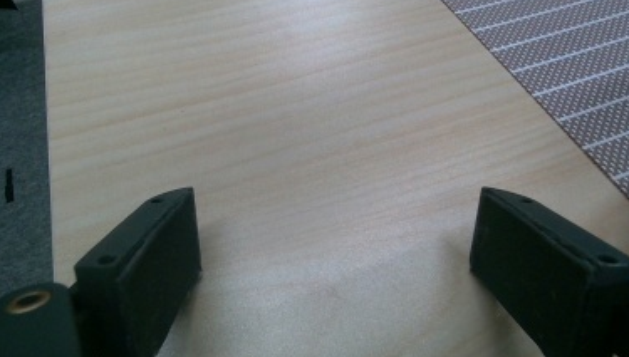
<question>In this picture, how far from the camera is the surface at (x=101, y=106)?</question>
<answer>Approximately 5.1 inches.</answer>
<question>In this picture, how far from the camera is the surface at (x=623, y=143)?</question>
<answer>Approximately 5.0 inches.</answer>
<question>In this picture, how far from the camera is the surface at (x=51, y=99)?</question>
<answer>Approximately 5.1 inches.</answer>
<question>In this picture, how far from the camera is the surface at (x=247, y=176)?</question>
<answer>Approximately 4.6 inches.</answer>
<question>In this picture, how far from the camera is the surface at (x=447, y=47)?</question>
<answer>Approximately 5.9 inches.</answer>
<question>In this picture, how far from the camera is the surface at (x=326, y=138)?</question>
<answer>Approximately 4.9 inches.</answer>
